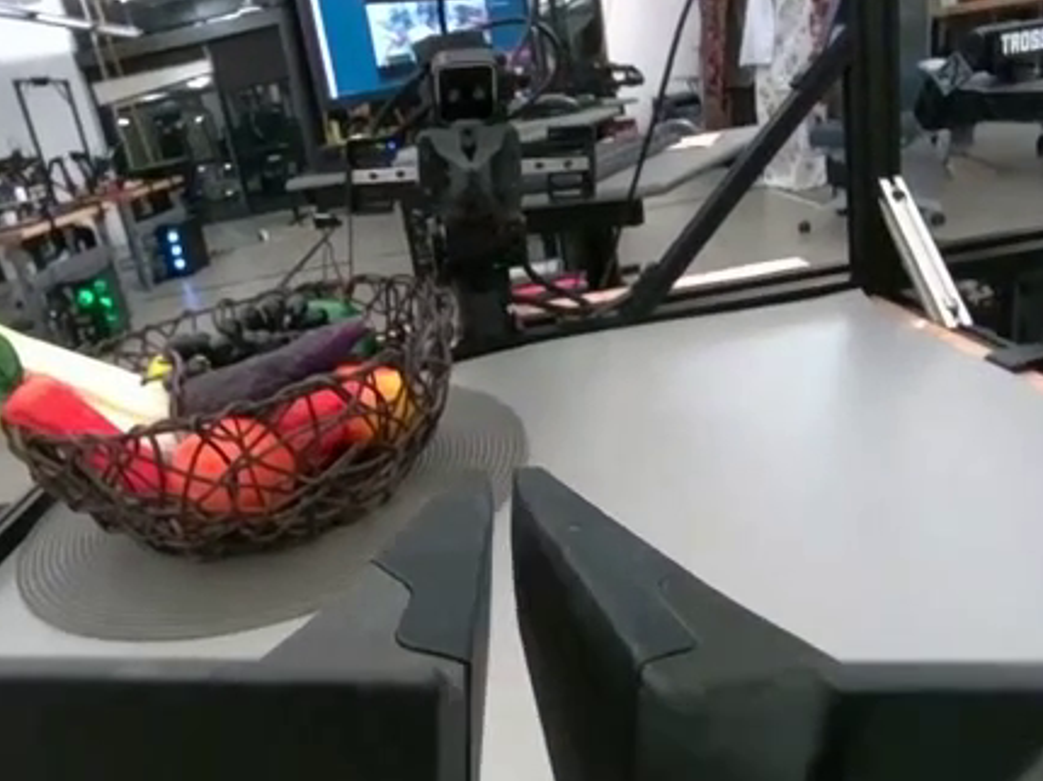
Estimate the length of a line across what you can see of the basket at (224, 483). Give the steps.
Actual size ~ 25.6 cm
Edge pixels: (31, 471), (446, 383)
Apparent size = sqrt((446 - 31)**2 + (471 - 383)**2) = 424 px
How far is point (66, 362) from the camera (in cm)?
53.1
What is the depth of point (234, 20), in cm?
534.3
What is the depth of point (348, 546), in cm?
47.5
